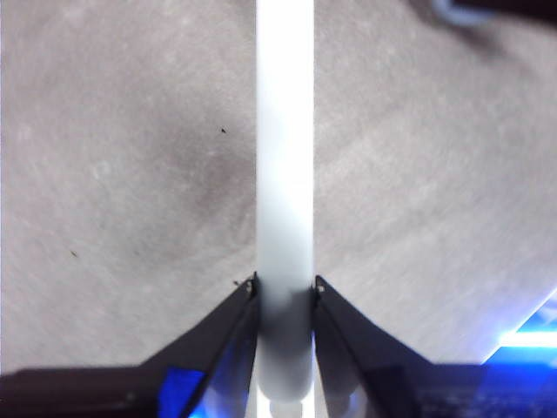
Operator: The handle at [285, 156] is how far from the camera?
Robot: Around 11.4 cm
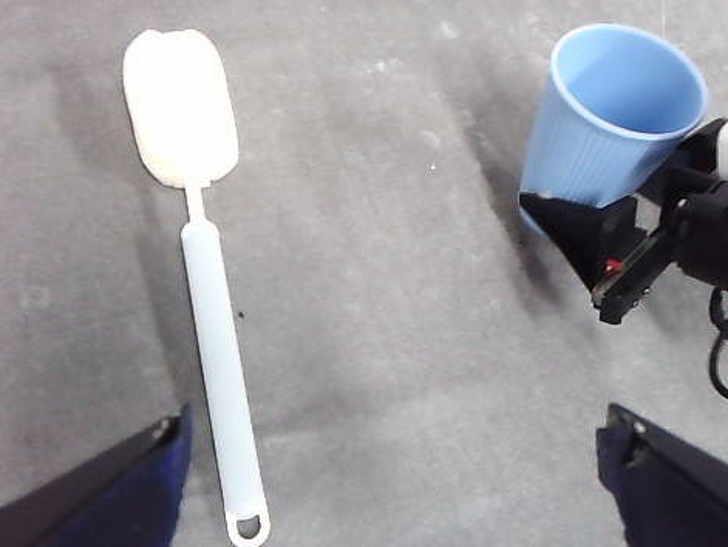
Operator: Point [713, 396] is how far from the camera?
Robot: Around 44.3 cm
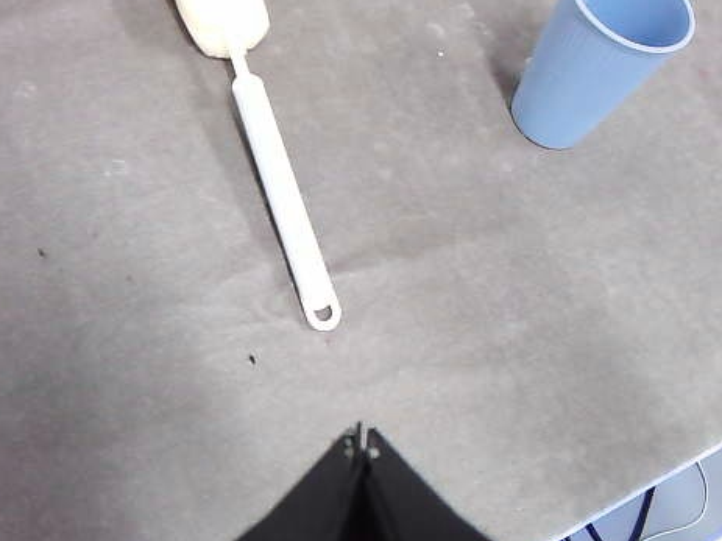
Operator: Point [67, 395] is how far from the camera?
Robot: Around 34.3 cm
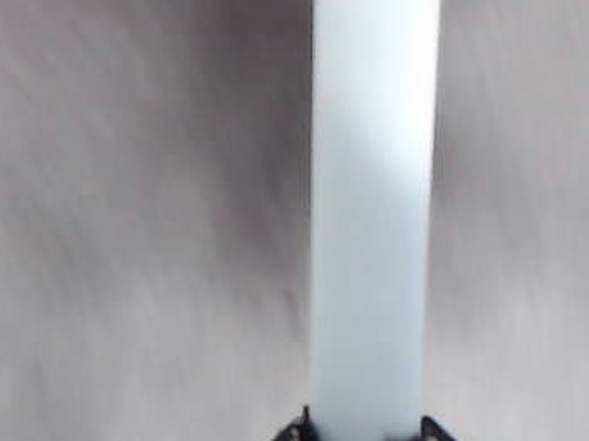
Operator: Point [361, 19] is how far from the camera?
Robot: Around 11.2 cm
